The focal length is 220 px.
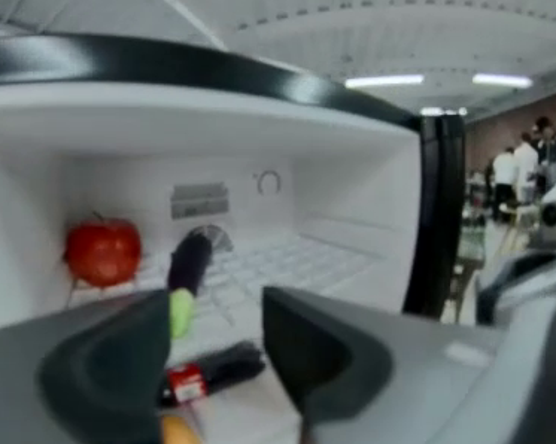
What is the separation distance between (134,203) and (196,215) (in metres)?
0.087

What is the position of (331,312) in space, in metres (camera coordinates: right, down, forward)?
(0.018, 0.029, 0.075)

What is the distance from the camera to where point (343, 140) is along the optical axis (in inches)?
8.42

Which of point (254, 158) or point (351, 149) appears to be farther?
point (254, 158)

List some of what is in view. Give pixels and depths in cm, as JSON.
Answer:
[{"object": "red tomato", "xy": [105, 251], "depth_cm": 17.7}, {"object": "red label", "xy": [188, 382], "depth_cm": 29.8}, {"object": "dark purple eggplant", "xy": [187, 262], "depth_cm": 21.1}]

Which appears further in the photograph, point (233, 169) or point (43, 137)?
point (233, 169)

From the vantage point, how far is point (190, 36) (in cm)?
75.3

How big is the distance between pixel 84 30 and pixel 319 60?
11.039 feet

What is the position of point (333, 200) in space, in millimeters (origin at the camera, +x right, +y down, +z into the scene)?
(83, -31, 346)

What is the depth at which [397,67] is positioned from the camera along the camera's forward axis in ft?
10.605

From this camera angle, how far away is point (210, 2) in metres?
1.472

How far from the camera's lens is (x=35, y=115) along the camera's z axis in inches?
1.87

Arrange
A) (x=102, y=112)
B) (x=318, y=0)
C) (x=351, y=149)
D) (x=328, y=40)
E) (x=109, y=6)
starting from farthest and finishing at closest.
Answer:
1. (x=328, y=40)
2. (x=318, y=0)
3. (x=109, y=6)
4. (x=351, y=149)
5. (x=102, y=112)

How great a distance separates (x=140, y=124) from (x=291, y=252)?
0.283 metres

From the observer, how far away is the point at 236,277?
0.838ft

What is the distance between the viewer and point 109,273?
18.4 centimetres

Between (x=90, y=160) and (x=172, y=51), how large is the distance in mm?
211

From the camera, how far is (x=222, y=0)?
1.484 meters
